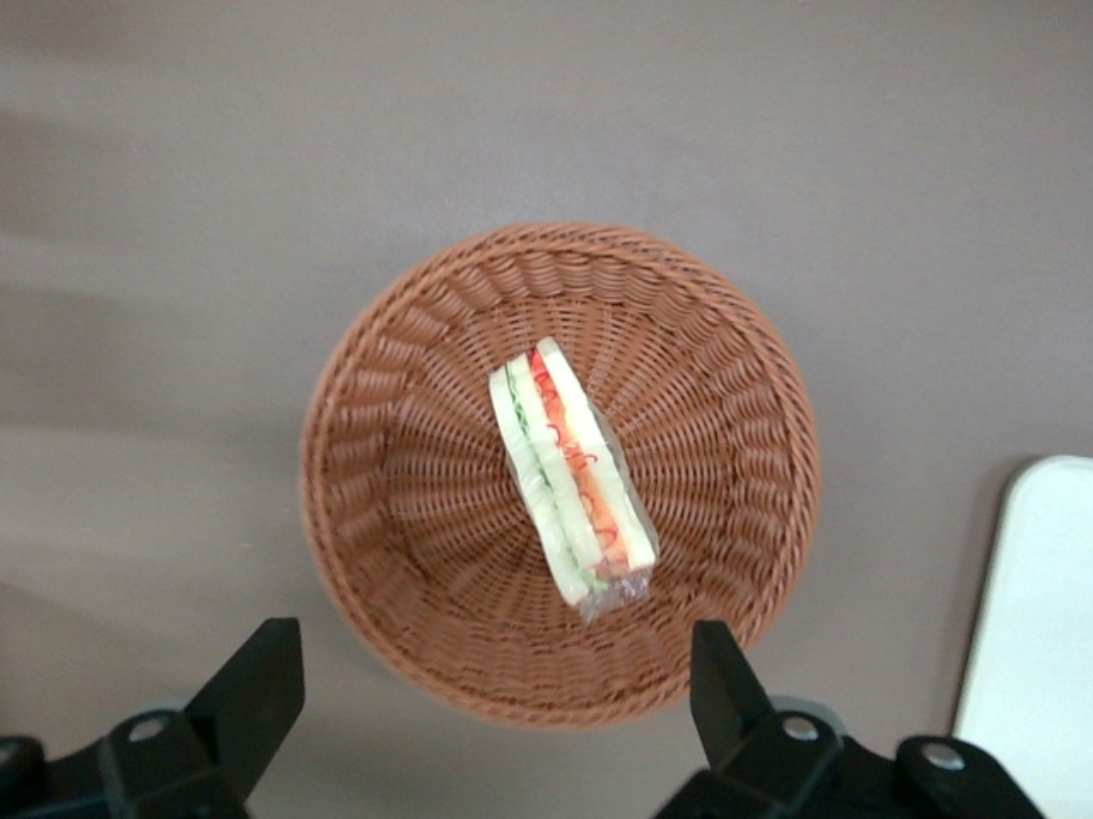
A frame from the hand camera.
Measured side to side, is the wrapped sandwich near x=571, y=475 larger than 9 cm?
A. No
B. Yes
A

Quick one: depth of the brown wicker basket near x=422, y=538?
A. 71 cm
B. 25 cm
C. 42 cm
C

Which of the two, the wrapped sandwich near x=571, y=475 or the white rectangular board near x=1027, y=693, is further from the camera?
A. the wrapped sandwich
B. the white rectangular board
B

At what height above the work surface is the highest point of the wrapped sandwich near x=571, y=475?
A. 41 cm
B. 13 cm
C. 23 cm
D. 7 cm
B

